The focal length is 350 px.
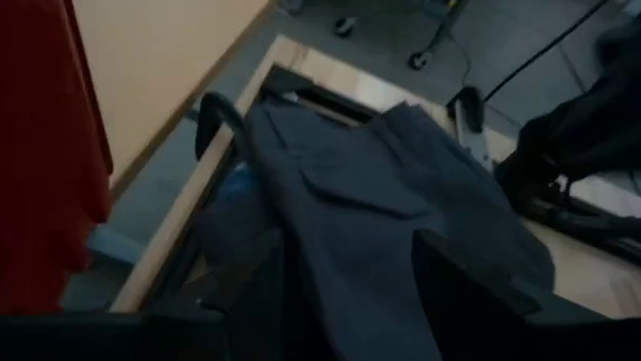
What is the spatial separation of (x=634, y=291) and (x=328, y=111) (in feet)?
1.60

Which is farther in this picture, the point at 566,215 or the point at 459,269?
the point at 566,215

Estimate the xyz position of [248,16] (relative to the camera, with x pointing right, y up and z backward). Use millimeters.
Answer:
(-100, 228, -482)

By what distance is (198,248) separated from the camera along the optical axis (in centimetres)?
30.2

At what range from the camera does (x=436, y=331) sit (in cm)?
8.8

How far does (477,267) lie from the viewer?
0.250 feet

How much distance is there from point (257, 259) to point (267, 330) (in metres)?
0.02

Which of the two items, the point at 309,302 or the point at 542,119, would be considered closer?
the point at 309,302

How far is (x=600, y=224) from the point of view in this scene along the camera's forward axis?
1.622 ft

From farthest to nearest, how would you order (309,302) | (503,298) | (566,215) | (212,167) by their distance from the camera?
(566,215) > (212,167) > (309,302) > (503,298)

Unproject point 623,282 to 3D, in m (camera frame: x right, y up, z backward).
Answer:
(0.422, -0.142, -0.471)

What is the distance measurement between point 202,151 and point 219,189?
64 millimetres

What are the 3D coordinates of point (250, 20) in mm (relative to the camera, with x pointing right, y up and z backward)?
(-96, 220, -477)

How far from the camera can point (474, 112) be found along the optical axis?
0.53 m

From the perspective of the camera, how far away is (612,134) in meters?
0.34

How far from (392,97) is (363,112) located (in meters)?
0.11

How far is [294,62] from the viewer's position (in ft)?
1.68

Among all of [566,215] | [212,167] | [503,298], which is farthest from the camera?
[566,215]

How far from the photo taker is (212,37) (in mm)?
425

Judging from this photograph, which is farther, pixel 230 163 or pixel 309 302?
pixel 230 163

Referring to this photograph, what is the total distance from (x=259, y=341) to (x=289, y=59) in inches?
19.10

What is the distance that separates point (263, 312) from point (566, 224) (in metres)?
0.55

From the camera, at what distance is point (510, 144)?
540mm
